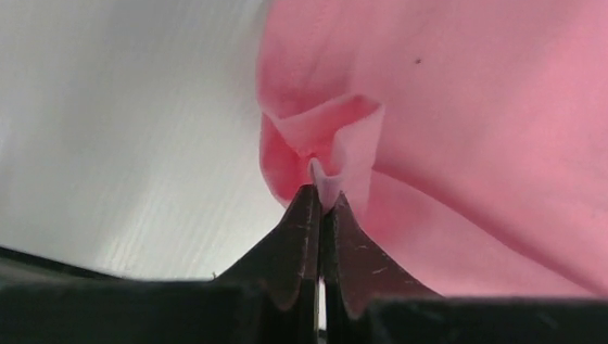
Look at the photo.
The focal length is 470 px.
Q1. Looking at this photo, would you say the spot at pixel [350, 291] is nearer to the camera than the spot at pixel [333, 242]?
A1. yes

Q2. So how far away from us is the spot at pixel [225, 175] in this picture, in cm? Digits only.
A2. 18.8

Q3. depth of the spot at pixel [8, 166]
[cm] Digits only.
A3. 17.6

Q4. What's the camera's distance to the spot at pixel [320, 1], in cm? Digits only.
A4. 15.4

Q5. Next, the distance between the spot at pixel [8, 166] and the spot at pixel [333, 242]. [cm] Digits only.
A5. 14.0

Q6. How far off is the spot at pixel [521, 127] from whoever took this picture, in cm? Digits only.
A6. 18.8

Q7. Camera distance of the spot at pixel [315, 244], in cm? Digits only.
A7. 9.9

